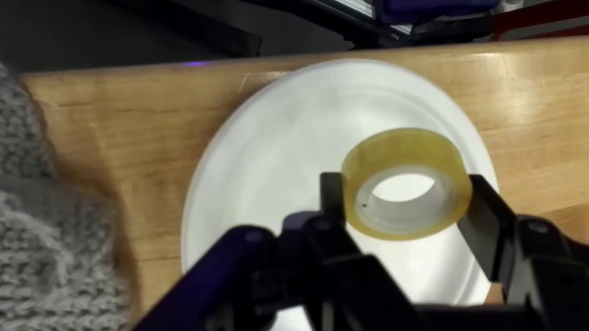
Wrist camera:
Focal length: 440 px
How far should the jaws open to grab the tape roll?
44 mm
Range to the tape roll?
149 mm
